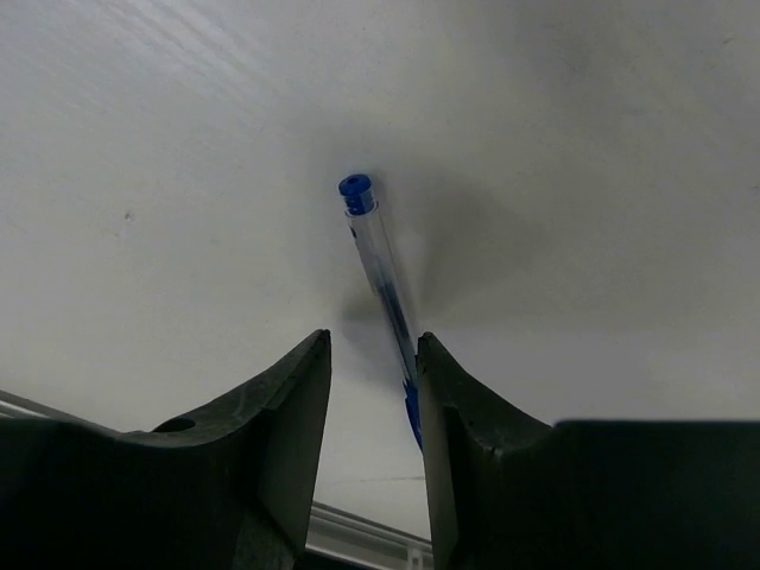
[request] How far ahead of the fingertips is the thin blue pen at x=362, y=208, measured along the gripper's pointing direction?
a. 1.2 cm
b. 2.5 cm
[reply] a. 1.2 cm
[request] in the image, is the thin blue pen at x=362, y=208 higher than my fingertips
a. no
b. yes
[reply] b. yes
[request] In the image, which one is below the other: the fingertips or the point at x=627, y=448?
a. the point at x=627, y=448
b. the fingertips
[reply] a. the point at x=627, y=448
